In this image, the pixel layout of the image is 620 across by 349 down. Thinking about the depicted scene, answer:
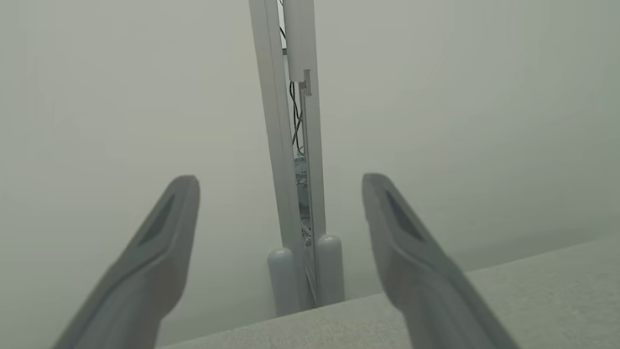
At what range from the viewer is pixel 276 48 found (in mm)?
476

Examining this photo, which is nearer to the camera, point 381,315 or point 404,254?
point 404,254

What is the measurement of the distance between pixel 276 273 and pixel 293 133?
0.215m

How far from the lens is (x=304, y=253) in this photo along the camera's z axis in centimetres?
62.4

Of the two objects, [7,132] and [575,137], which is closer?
[7,132]

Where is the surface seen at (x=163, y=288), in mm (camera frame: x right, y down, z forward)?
(-29, 23, 81)

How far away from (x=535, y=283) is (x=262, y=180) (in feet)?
1.069

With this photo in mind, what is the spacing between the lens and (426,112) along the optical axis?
564 mm

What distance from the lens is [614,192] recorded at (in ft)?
2.341

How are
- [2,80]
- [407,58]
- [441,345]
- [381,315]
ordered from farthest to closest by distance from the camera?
[407,58] → [2,80] → [381,315] → [441,345]

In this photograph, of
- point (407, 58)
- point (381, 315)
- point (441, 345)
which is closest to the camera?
point (441, 345)

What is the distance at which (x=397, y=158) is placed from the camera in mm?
587

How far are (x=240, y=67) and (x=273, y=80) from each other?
4.3cm

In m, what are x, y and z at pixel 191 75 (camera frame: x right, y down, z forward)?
(-0.134, -0.113, 0.460)

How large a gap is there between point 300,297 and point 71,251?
1.093 ft

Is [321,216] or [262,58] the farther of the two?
[321,216]

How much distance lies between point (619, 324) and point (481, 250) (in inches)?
15.63

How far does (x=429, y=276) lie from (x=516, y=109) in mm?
594

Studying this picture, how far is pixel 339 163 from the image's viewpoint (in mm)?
571

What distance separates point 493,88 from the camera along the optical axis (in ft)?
1.868

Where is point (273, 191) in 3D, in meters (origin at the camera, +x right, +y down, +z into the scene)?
(-0.048, 0.023, 0.558)

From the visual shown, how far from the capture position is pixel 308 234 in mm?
626

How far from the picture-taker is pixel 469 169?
0.625m
